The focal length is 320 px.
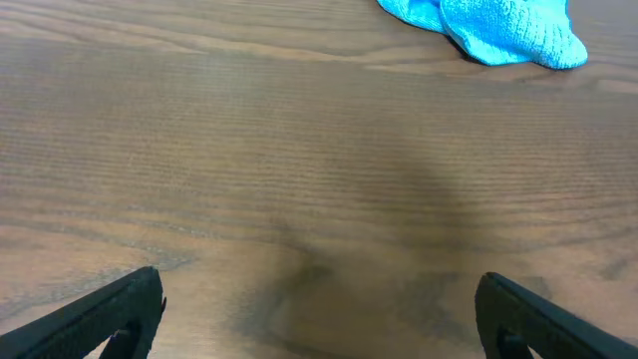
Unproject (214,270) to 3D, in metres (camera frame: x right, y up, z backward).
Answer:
(-0.058, -0.053, -0.185)

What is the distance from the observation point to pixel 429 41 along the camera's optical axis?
0.313 metres

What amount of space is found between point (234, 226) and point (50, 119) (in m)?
0.162

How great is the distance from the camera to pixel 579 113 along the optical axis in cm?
27.9

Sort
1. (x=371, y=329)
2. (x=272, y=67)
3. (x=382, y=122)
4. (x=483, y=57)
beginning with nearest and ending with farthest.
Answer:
(x=371, y=329), (x=382, y=122), (x=272, y=67), (x=483, y=57)

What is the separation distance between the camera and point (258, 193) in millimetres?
214

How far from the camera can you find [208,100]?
25.2cm

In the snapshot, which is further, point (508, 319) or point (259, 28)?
point (259, 28)

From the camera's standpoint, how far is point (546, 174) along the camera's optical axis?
242 millimetres

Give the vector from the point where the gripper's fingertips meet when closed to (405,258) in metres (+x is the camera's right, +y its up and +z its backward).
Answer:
(0.055, -0.015, -0.104)

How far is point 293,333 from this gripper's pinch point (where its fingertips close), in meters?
0.092

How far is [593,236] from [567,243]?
22mm

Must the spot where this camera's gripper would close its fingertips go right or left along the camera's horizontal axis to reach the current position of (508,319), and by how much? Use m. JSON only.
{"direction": "right", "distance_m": 0.046}

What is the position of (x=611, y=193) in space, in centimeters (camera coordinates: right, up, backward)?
(21.9, -1.2, -23.7)

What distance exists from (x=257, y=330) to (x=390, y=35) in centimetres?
28.1

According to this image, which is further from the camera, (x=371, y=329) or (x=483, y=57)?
(x=483, y=57)

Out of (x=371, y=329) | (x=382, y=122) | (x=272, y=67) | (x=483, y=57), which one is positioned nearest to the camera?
(x=371, y=329)

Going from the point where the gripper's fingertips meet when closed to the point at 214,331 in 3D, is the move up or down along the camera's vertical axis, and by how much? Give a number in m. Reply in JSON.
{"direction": "down", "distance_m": 0.046}

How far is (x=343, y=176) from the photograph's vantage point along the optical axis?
22.6 cm

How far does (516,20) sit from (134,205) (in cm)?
34.0

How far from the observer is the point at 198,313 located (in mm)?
173

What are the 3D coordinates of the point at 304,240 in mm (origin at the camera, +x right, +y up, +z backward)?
(-7, -39, -199)

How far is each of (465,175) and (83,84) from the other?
0.299 meters

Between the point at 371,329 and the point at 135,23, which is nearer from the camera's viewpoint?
the point at 371,329

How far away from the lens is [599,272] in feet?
0.670

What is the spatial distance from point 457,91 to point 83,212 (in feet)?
0.968

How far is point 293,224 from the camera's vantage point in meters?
0.204
